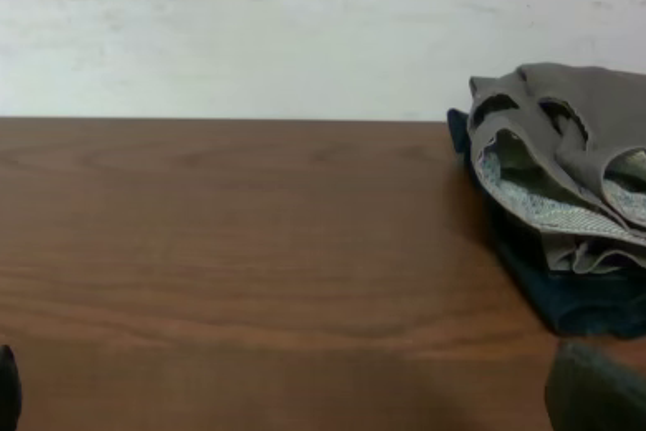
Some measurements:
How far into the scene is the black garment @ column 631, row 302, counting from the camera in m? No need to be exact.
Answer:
approximately 0.32 m
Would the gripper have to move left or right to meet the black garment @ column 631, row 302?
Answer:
right
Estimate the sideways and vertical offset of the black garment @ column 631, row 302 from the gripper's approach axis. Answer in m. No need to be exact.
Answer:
0.21 m right / 0.12 m down
